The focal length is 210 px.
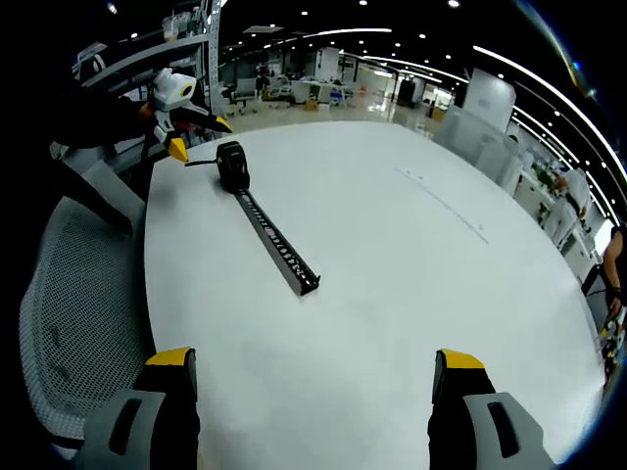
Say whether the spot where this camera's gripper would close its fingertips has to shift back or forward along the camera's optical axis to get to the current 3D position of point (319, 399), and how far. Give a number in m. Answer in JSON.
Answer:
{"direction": "forward", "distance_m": 0.036}

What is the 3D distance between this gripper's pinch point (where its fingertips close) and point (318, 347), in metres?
0.08

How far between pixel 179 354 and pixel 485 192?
2.606ft

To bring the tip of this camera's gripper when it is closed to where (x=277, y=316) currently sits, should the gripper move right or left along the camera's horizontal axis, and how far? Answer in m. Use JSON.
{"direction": "left", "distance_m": 0.045}

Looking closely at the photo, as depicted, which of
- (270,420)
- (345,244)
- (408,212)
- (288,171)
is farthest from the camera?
(288,171)

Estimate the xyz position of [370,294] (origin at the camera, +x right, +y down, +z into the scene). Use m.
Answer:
(0.067, 0.054, 0.242)

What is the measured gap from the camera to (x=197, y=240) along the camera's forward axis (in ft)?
0.89

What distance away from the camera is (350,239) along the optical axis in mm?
296

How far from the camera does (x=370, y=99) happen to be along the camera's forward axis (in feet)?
14.36

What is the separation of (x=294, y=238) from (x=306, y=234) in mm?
19

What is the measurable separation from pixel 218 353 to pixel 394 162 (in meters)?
0.56

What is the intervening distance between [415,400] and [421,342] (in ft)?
0.23

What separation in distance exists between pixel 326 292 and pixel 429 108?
612.8 cm

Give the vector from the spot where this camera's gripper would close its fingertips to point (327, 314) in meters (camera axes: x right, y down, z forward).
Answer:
(0.009, 0.010, 0.095)

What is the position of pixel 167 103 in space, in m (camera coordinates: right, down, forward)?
(-0.247, -0.244, 0.212)

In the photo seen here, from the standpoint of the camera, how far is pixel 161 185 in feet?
1.21

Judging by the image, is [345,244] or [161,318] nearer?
[161,318]

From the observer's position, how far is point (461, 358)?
80 millimetres

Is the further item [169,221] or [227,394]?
[169,221]

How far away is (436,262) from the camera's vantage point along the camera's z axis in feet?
0.93

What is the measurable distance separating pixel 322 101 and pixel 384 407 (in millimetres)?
4885

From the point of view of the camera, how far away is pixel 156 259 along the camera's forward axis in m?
0.24

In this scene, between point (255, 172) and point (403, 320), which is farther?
point (255, 172)

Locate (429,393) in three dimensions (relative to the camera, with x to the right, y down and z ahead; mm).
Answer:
(126, 159, 164)

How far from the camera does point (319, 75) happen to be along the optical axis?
3.78 m

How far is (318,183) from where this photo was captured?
0.38 meters

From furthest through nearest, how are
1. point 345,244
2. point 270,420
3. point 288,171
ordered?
point 288,171 → point 345,244 → point 270,420
